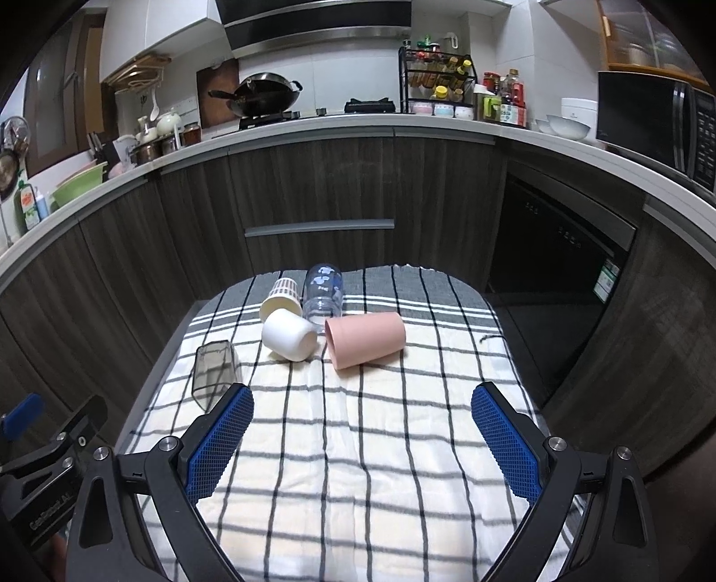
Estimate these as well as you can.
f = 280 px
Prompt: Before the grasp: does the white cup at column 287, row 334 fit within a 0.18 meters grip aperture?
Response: yes

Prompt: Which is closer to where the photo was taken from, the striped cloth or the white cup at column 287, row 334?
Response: the striped cloth

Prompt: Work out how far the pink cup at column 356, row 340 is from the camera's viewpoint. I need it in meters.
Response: 0.358 meters

